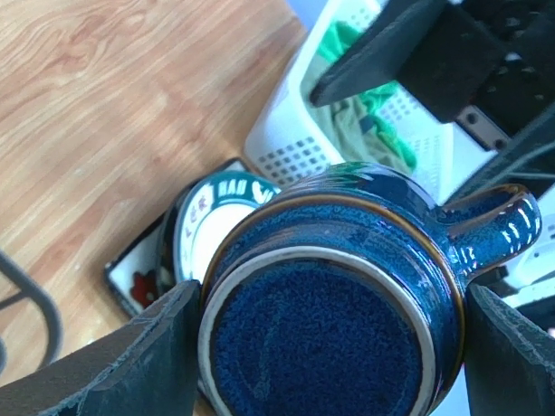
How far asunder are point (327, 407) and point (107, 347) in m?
0.044

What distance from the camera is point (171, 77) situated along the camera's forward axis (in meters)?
0.570

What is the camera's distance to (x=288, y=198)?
0.133 metres

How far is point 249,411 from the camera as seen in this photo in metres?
0.120

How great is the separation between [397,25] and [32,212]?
0.275 m

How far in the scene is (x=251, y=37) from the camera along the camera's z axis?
0.715 m

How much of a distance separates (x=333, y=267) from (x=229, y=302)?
0.074ft

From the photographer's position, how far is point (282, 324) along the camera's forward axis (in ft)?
0.381

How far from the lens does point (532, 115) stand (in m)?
0.261

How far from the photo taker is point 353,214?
12.7 cm

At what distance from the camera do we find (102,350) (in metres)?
0.101

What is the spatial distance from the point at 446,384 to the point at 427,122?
0.749 m

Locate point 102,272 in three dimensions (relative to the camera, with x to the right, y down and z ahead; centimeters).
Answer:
(-11.6, 4.4, 40.7)

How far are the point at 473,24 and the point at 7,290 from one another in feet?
1.001

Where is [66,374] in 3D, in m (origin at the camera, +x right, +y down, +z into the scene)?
(-0.031, 0.025, 0.090)

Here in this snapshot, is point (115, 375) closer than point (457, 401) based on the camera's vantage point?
Yes

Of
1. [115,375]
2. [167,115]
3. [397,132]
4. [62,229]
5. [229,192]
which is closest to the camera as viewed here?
[115,375]

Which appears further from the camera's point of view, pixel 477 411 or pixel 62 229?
pixel 62 229

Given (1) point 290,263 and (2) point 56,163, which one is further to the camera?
(2) point 56,163

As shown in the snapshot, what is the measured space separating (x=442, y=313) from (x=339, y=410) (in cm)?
2.9

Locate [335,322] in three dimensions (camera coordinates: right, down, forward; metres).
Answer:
(0.011, 0.022, 0.113)

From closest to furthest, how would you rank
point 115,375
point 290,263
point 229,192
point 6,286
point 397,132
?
point 115,375 < point 290,263 < point 6,286 < point 229,192 < point 397,132

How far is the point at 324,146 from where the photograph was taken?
1.757ft
